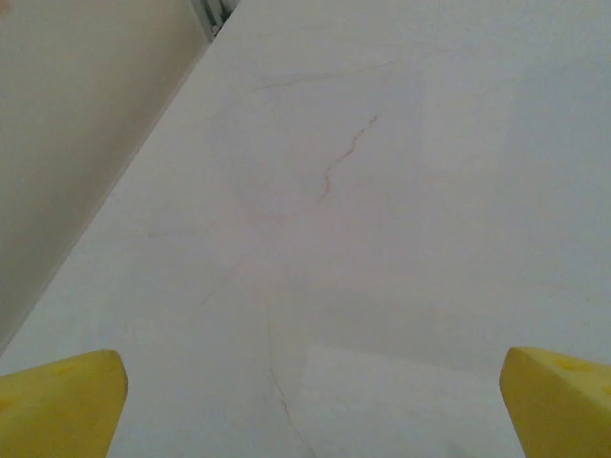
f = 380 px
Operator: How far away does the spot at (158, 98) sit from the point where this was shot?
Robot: 42.3 centimeters.
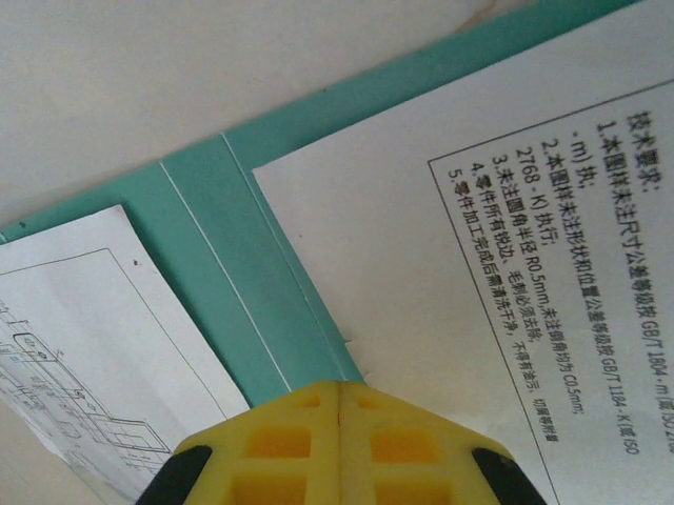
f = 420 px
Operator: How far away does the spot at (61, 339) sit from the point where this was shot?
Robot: 15.7 centimeters.
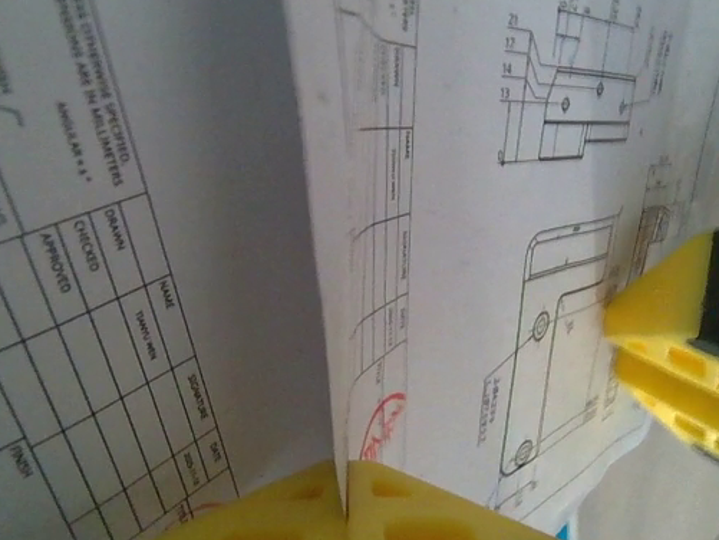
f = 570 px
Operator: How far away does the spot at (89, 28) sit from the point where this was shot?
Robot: 6.6 centimeters.
